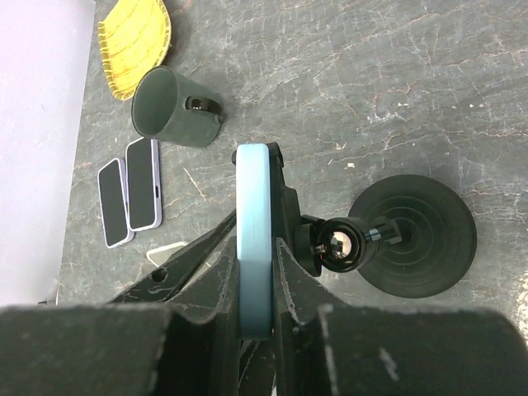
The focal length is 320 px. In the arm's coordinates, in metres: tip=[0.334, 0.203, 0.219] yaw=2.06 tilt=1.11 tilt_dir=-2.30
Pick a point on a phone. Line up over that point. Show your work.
Phone: at (253, 230)
Spot straight below the gripper: (380, 242)
Error right in the image ≈ 0.021 m (as if seen from straight overhead; perspective puts the point's pixel left of the landing spot)
Error up in the image ≈ 0.005 m
Image right, in the arm's axes = (cos(yaw), sin(yaw)) = (cos(2.06), sin(2.06)) = (-0.470, 0.883)
Image up, in the arm's axes = (-sin(yaw), cos(yaw)) = (-0.883, -0.470)
Move = error right × image right + error up × image up = 0.021 × (-0.470, 0.883) + 0.005 × (-0.883, -0.470) = (-0.014, 0.016) m
Goal = tip + move = (0.334, 0.203) + (-0.014, 0.016) = (0.320, 0.219) m
Length of the move = √((-0.014)² + 0.016²) = 0.021 m
Lined up to begin with (within 0.02 m)? 0.021 ≥ 0.02, so no
